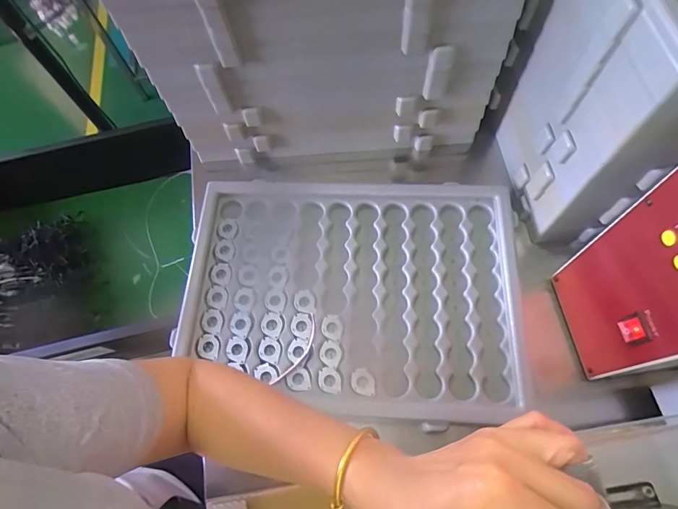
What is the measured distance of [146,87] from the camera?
1879mm

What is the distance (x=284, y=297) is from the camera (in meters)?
0.491

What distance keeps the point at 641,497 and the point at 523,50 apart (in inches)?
17.58

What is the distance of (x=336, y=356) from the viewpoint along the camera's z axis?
1.521 feet

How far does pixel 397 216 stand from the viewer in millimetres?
537

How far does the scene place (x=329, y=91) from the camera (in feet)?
1.694

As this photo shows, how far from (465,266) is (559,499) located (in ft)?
1.071

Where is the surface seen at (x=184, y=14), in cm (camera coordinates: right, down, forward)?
(-15.1, -23.6, 40.1)

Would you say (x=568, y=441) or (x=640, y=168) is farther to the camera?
(x=640, y=168)

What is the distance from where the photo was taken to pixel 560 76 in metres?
0.402

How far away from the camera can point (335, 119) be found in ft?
1.818

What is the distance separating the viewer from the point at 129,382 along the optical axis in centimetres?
27.9

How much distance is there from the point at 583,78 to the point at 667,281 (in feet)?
0.622

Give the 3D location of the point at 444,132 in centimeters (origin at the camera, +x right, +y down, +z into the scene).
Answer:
(14.8, -17.0, 56.9)

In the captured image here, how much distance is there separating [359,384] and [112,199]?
2.537ft

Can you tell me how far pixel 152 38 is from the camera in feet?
1.363

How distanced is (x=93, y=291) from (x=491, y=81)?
2.688 feet

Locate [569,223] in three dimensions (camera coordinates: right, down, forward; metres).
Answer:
(0.272, -0.037, 0.484)

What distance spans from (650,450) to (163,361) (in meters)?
0.367

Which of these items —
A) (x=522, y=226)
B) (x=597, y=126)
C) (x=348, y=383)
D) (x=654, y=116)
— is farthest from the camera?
(x=522, y=226)

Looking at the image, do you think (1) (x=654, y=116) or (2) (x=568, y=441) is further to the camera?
(1) (x=654, y=116)

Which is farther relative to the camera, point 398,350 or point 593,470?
point 398,350

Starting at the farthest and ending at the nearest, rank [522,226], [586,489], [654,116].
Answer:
1. [522,226]
2. [654,116]
3. [586,489]
